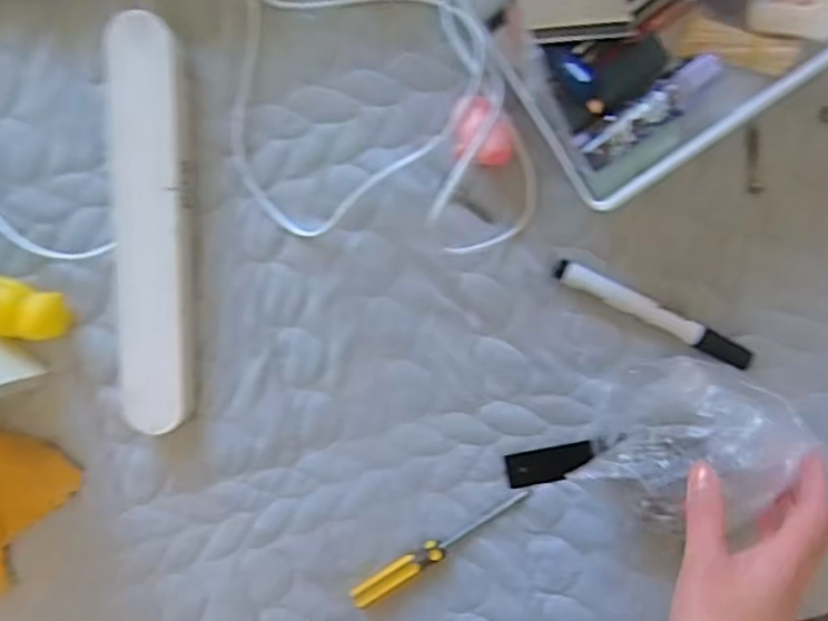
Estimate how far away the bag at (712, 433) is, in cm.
42.5
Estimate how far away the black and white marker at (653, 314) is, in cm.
44.8
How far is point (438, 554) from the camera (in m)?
0.473
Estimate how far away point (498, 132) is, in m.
0.416
